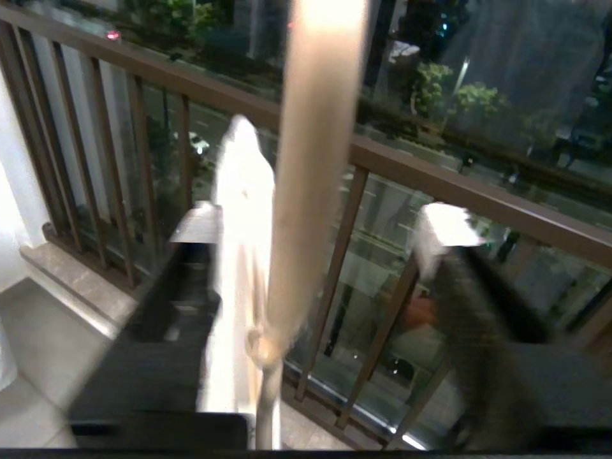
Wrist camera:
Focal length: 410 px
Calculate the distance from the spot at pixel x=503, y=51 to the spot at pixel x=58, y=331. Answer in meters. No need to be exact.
The actual distance between the spot at pixel x=503, y=51 and the spot at pixel x=58, y=331 is close to 1.57 meters.

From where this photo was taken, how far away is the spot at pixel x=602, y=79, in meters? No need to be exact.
The camera sees the spot at pixel x=602, y=79 at a depth of 0.45 meters.

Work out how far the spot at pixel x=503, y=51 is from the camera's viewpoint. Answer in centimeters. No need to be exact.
The depth of the spot at pixel x=503, y=51 is 48 centimeters.

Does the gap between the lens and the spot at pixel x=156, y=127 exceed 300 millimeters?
yes

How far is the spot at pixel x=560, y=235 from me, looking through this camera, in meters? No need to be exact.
The z-distance from the camera to the spot at pixel x=560, y=235 is 0.50 meters.

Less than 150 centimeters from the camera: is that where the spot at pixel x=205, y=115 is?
yes

